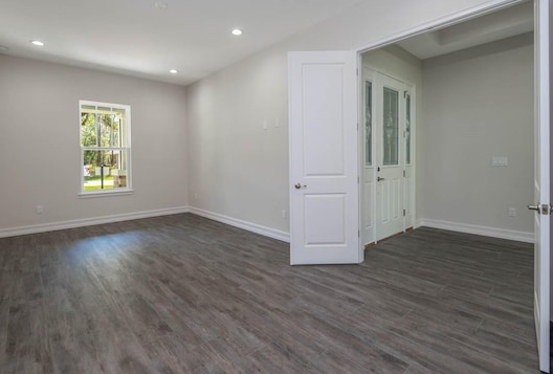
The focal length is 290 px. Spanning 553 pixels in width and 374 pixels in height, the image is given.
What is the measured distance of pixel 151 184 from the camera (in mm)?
6042

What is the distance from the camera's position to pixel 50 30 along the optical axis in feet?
11.6

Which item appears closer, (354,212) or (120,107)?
(354,212)

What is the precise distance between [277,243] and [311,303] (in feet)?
5.62

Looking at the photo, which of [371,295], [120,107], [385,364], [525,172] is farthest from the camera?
[120,107]

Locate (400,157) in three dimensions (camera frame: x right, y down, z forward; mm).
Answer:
(1965, -475, 4623)

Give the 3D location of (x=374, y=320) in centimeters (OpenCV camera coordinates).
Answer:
(72, 97, 217)

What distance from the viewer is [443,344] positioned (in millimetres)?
1900

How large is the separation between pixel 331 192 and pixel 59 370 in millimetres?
2646

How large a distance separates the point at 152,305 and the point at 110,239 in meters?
2.47

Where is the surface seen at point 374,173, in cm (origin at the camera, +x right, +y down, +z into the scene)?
(135, -20, 401)

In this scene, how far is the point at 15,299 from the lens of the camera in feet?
8.10

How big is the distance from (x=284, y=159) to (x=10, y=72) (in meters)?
4.59

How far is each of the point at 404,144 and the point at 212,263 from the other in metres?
3.50

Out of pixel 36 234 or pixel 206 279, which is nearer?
pixel 206 279

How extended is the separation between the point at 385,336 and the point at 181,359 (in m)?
1.31

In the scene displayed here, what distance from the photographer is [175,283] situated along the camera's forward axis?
9.19 feet

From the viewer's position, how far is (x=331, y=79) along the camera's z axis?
316 centimetres

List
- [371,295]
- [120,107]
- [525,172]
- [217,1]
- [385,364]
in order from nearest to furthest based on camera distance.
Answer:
[385,364], [371,295], [217,1], [525,172], [120,107]

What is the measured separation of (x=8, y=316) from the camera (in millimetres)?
2189

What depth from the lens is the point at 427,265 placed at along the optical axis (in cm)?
326

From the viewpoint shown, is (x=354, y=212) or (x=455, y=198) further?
(x=455, y=198)

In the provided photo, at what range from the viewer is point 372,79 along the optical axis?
3922mm
